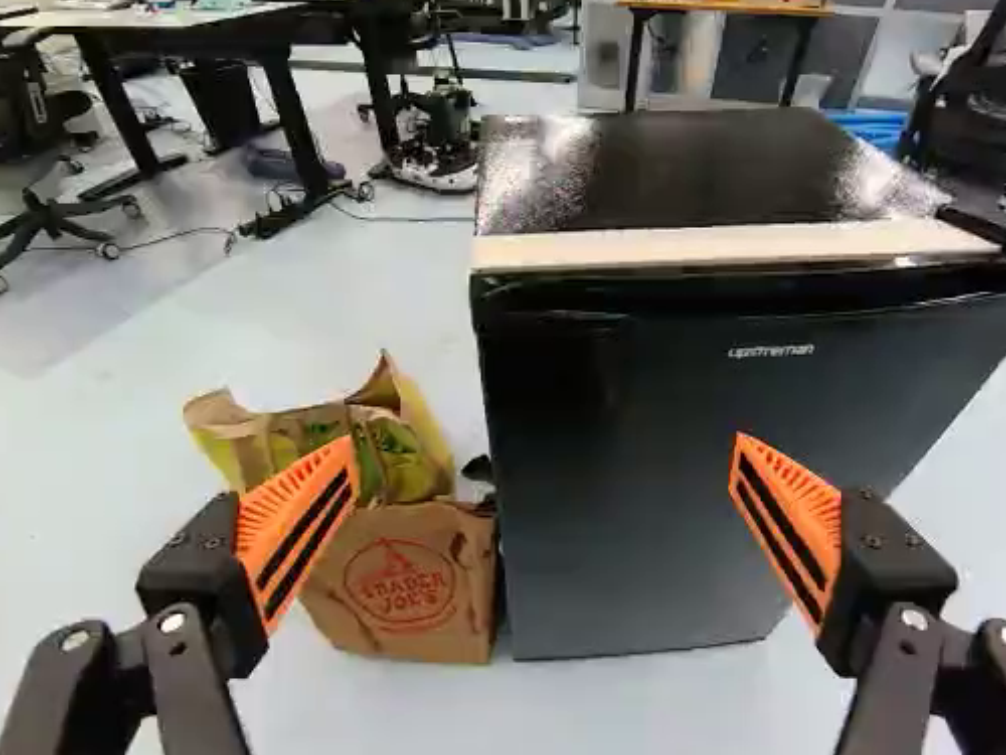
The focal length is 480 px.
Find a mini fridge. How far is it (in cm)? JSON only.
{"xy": [691, 278], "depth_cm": 34.2}
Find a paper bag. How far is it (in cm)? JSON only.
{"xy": [401, 586], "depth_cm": 76.7}
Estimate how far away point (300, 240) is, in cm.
196.1
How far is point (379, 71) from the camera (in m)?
2.135
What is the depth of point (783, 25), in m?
2.516
